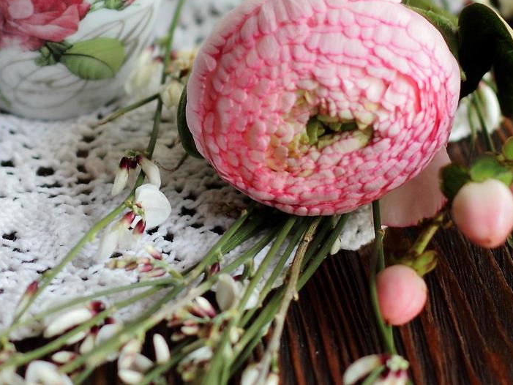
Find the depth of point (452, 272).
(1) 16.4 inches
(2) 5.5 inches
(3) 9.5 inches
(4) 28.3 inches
1

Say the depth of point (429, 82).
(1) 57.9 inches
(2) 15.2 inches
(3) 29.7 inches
2

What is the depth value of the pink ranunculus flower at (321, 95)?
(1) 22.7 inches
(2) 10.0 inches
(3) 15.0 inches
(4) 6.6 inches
3

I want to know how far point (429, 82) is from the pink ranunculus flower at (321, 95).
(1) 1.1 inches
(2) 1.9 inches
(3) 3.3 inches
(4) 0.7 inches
1

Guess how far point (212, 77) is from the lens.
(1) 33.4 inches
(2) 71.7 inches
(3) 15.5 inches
3

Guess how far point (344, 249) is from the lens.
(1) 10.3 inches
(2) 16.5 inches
2

